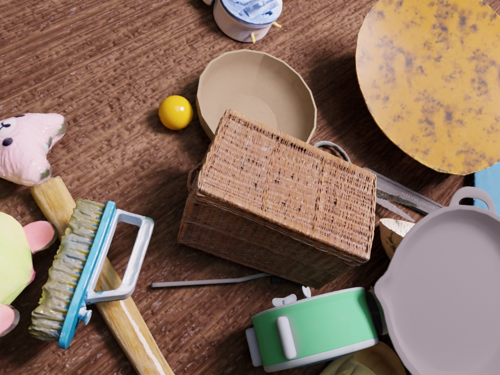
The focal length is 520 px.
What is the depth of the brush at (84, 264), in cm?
48.1
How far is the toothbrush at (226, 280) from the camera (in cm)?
57.9
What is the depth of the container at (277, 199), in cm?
56.6
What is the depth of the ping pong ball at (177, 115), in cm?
61.4
